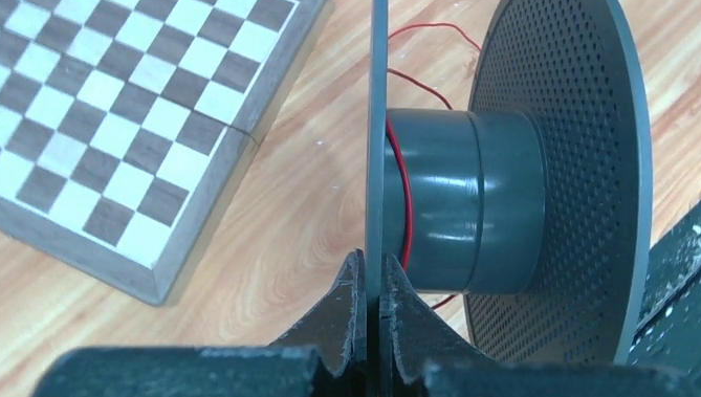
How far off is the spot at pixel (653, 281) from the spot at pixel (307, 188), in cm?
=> 28.7
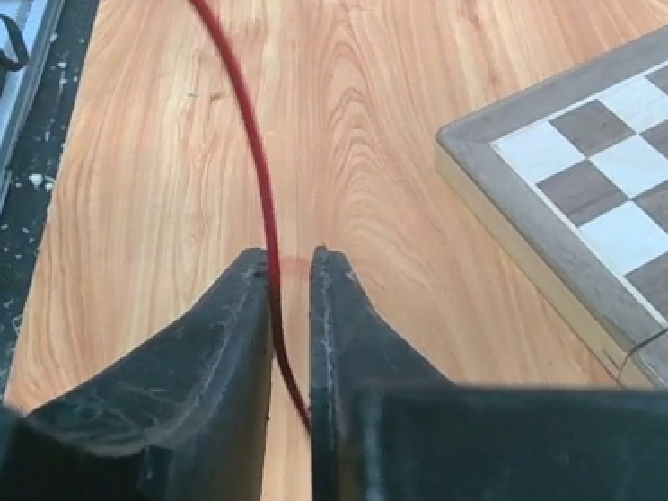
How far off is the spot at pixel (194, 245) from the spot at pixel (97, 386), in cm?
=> 30.8
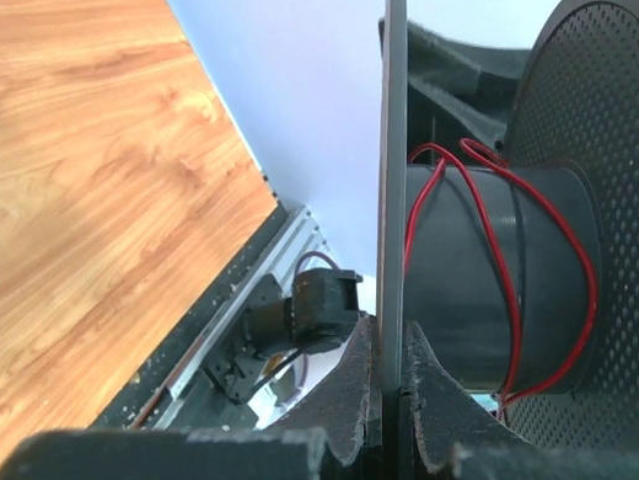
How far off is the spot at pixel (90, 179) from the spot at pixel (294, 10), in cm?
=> 41.2
